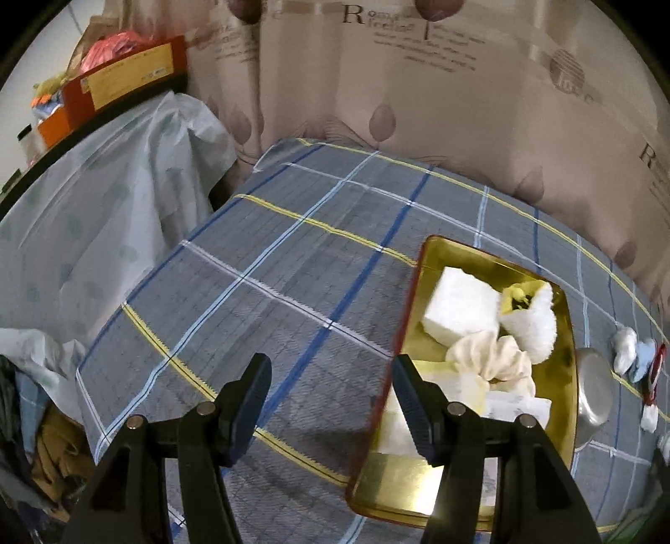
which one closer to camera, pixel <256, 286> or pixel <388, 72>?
pixel <256, 286>
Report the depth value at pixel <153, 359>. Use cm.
19.0 centimeters
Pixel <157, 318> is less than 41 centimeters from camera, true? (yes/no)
yes
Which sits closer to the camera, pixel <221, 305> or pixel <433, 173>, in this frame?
pixel <221, 305>
